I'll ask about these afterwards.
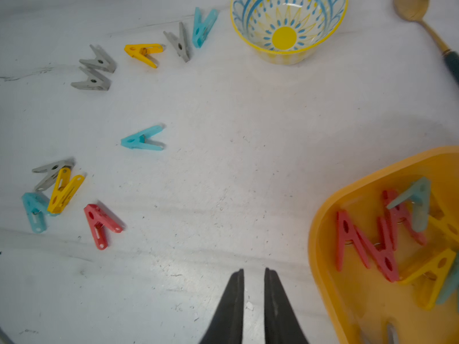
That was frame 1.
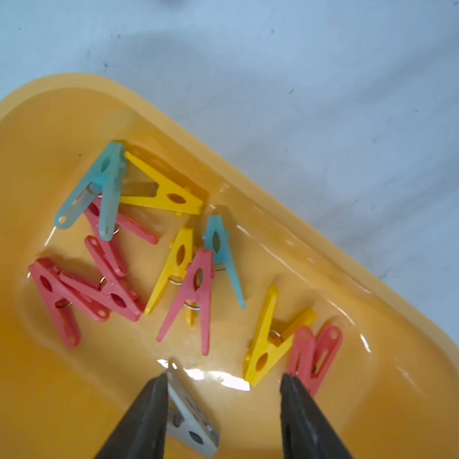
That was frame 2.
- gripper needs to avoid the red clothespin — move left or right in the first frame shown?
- right
